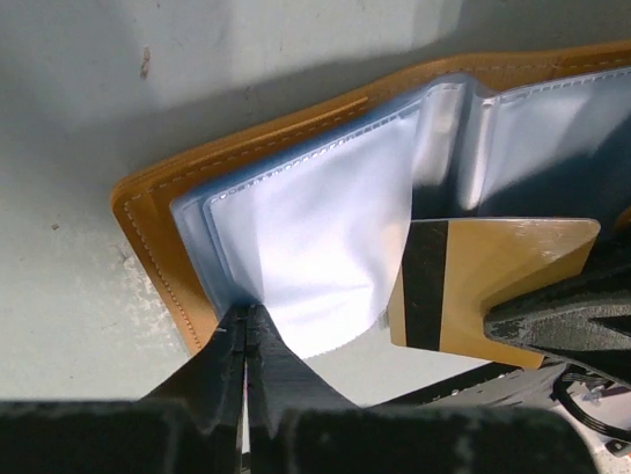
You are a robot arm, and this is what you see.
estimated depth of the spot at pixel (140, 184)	10.3 centimetres.
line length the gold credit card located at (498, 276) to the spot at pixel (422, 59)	7.2 centimetres.
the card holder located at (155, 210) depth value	10.8 centimetres.
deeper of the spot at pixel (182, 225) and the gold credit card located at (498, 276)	The gold credit card located at (498, 276).
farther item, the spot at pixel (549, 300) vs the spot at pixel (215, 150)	The spot at pixel (549, 300).
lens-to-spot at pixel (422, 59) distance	11.4 centimetres.
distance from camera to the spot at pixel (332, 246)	13.2 centimetres.
